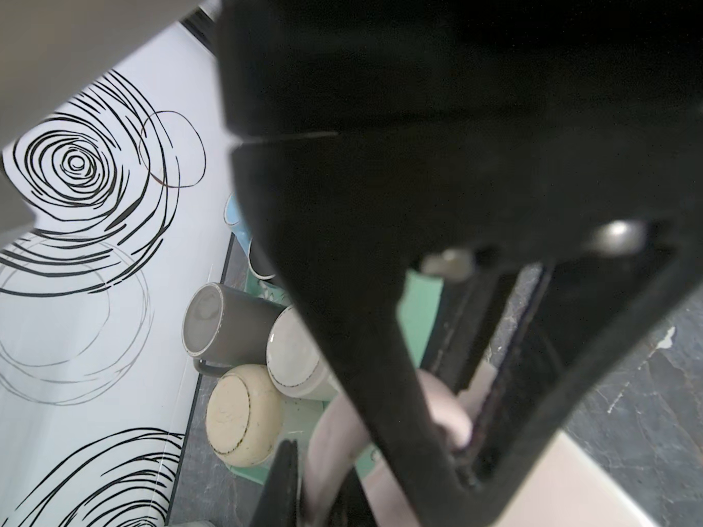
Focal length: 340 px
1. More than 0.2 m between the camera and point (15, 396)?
yes
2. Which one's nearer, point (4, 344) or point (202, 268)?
point (4, 344)
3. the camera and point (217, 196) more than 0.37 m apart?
yes
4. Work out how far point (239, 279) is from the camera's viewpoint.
0.532 m
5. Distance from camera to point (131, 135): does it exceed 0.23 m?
yes
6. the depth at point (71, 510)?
0.404 m
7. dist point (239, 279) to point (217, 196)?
0.169 m
